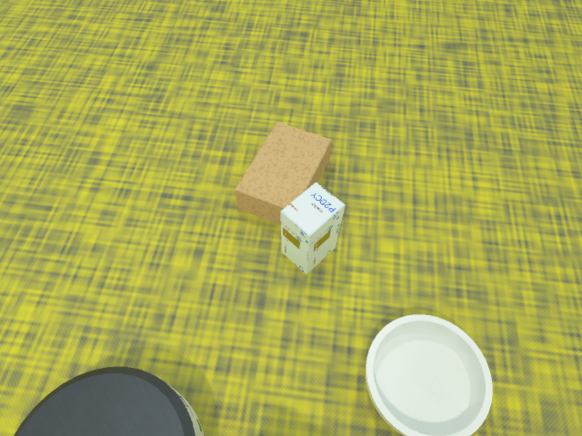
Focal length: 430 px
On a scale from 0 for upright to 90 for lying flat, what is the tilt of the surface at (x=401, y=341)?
90 degrees.
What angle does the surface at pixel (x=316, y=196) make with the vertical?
90 degrees.
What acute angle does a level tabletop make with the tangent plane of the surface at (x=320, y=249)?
90 degrees.
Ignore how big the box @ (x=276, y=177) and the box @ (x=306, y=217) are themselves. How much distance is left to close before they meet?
6 mm.
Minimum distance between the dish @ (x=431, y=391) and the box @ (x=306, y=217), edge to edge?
56 mm.
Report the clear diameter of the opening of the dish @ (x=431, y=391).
56 mm.
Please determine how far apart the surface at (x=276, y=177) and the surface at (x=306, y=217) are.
56 mm.
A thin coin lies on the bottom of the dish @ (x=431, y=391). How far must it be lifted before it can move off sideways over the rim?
14 mm.
